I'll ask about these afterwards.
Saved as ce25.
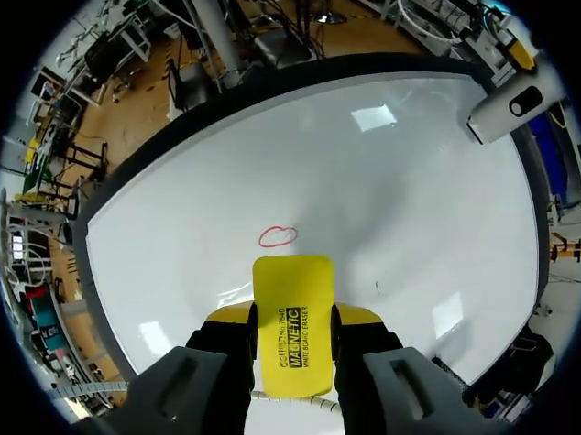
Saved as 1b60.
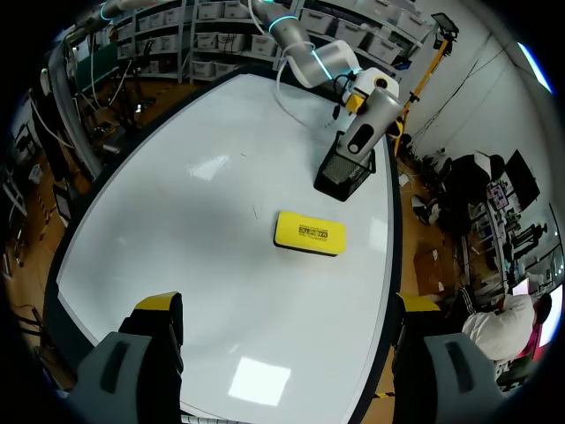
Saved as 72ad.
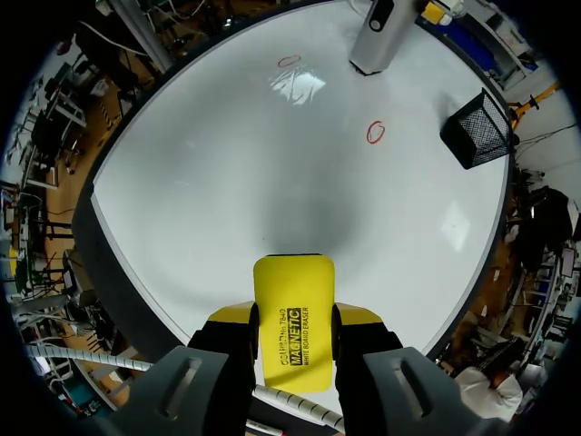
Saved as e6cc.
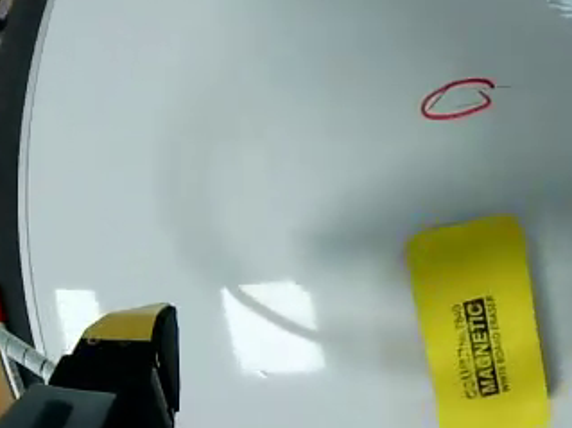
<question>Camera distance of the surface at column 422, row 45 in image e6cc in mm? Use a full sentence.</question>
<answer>The z-distance from the camera to the surface at column 422, row 45 in image e6cc is 170 millimetres.</answer>
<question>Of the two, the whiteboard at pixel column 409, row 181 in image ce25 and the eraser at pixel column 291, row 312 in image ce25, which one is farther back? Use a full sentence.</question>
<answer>Of the whiteboard at pixel column 409, row 181 in image ce25 and the eraser at pixel column 291, row 312 in image ce25, the one with the larger depth is the whiteboard.</answer>
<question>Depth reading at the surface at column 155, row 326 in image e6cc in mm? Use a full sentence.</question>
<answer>From where the picture was taken, the surface at column 155, row 326 in image e6cc is about 94 millimetres away.</answer>
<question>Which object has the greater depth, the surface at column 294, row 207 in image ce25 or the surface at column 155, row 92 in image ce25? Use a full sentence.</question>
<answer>Of the surface at column 294, row 207 in image ce25 and the surface at column 155, row 92 in image ce25, the camera is farther from the surface at column 155, row 92 in image ce25.</answer>
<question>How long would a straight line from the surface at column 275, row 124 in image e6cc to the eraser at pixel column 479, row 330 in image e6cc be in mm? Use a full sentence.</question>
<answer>The distance of the surface at column 275, row 124 in image e6cc from the eraser at pixel column 479, row 330 in image e6cc is about 140 millimetres.</answer>
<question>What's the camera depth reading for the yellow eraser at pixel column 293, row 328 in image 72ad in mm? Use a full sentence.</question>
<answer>The distance between the lens and the yellow eraser at pixel column 293, row 328 in image 72ad is 96 millimetres.</answer>
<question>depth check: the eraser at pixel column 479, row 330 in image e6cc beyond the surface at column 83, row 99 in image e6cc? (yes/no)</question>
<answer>no</answer>
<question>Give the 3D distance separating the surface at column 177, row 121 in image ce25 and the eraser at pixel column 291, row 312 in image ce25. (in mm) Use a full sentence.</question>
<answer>As the crow flies, the surface at column 177, row 121 in image ce25 to the eraser at pixel column 291, row 312 in image ce25 is 281 millimetres.</answer>
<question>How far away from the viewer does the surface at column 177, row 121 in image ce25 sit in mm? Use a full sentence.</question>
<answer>From the look of it, the surface at column 177, row 121 in image ce25 is 220 millimetres from the camera.</answer>
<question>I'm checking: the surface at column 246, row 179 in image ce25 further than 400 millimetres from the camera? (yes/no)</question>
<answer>no</answer>
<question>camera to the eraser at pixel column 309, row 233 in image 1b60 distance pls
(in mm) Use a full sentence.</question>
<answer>In camera coordinates, the eraser at pixel column 309, row 233 in image 1b60 has a depth of 275 millimetres.</answer>
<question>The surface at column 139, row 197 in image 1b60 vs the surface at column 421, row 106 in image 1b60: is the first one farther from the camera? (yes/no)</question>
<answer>no</answer>
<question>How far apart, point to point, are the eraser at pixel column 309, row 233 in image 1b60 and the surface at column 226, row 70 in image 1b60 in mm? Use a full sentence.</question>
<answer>Between the eraser at pixel column 309, row 233 in image 1b60 and the surface at column 226, row 70 in image 1b60, the distance is 2306 millimetres.</answer>
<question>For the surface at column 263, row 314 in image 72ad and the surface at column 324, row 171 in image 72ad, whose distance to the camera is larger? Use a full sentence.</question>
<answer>For the surface at column 263, row 314 in image 72ad versus the surface at column 324, row 171 in image 72ad, the deeper object is the surface at column 324, row 171 in image 72ad.</answer>
